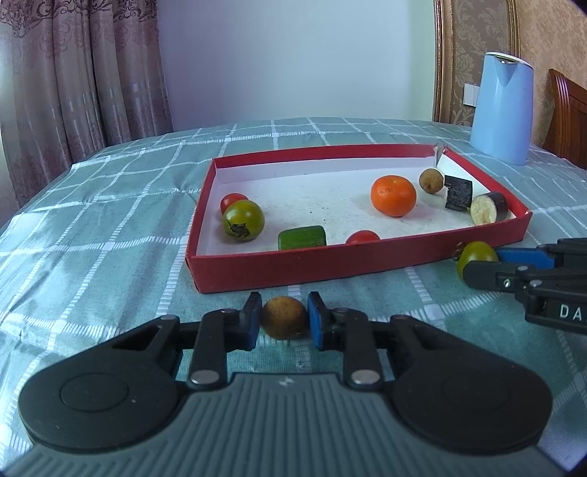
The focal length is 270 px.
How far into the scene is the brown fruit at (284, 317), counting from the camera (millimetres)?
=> 132 millimetres
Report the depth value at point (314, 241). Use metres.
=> 0.176 metres
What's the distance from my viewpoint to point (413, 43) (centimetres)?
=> 83.2 centimetres
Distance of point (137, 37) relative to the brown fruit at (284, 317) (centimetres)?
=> 136.2 centimetres
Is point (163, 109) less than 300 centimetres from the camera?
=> yes
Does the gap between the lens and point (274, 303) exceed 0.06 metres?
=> yes
